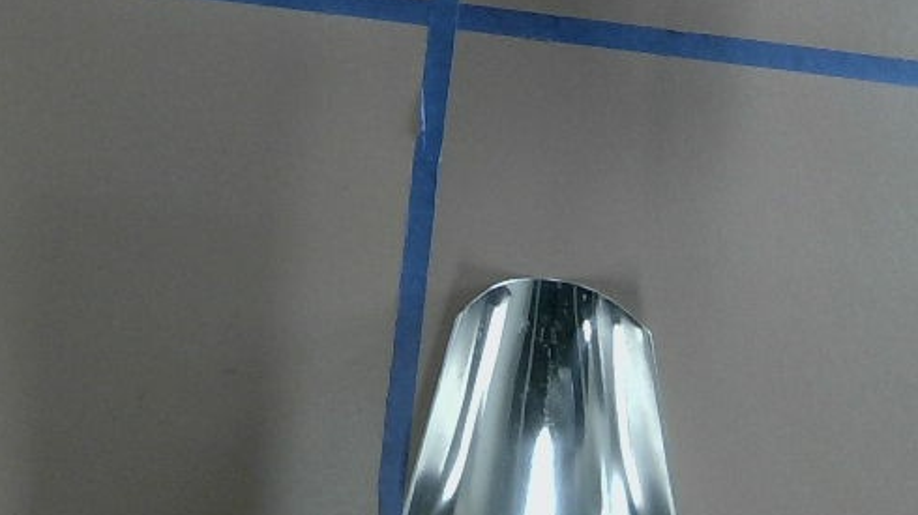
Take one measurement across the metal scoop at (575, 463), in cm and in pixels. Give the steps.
True size: about 9.2 cm
Opposite edges: (414, 463), (666, 463)
Apparent size = 666 - 414 = 252 px
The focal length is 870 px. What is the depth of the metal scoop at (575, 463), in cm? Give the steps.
Depth = focal length * true size / apparent size = 870 * 9.2 / 252 = 31.8 cm
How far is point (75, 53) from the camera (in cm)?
31.1
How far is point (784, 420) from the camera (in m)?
0.341
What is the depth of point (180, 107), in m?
0.315
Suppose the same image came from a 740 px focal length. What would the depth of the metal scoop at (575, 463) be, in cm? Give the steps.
Depth = focal length * true size / apparent size = 740 * 9.2 / 252 = 27.0 cm
